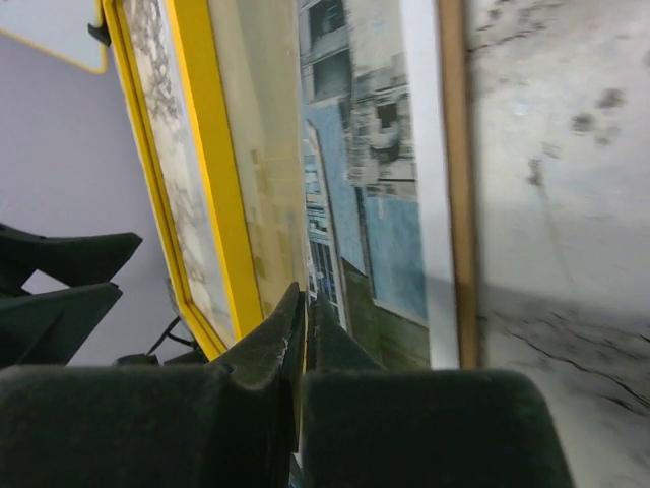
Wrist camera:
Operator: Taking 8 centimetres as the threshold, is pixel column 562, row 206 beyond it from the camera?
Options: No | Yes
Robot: Yes
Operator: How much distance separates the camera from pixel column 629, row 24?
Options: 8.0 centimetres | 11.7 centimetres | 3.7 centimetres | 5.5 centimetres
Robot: 8.0 centimetres
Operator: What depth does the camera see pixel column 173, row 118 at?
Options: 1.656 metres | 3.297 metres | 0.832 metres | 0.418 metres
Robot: 0.418 metres
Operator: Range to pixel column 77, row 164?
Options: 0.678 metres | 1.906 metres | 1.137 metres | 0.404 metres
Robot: 0.678 metres
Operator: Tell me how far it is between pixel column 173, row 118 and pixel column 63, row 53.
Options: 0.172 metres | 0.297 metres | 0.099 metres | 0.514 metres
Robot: 0.297 metres
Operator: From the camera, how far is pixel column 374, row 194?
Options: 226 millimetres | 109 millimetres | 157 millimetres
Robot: 157 millimetres
